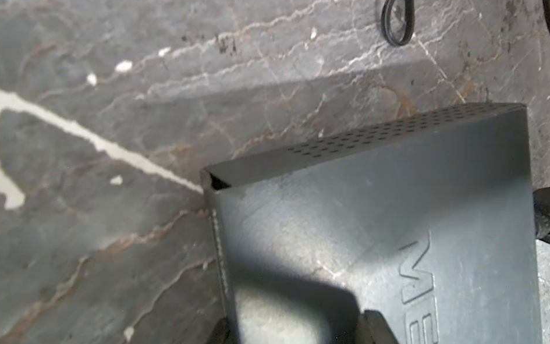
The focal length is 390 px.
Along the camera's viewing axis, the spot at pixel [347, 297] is 3.8 inches out.
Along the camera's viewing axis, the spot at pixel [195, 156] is 4.0 inches out.
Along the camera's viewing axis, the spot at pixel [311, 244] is 3.6 inches out.
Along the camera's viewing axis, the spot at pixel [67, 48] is 3.4 inches out.
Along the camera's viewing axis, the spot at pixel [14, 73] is 3.3 inches out.
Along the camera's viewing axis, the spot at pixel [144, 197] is 3.9 inches out.
